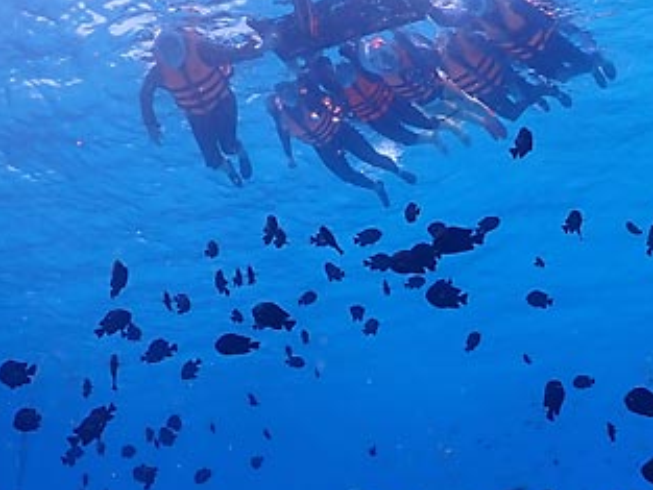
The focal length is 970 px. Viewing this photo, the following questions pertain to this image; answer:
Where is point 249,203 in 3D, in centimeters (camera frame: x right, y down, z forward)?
(-219, -129, 3147)

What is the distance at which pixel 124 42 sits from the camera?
73.4ft

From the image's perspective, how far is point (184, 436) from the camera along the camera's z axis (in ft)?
273

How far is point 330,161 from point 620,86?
12811mm

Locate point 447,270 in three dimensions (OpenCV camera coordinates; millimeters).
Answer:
(5124, 1030, 40407)

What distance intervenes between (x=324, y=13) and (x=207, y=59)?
1895 mm

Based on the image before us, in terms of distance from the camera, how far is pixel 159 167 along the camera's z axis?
28682 mm

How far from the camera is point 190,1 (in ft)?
67.6

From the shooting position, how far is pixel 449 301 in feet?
38.6

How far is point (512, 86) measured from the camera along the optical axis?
17079 millimetres

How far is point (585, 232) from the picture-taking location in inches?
1496

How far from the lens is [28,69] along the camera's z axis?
23618mm

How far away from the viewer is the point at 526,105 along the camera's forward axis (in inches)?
703

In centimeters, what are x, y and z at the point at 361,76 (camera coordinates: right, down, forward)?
(62, -262, 1537)

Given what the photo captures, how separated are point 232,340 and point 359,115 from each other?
4.78 meters
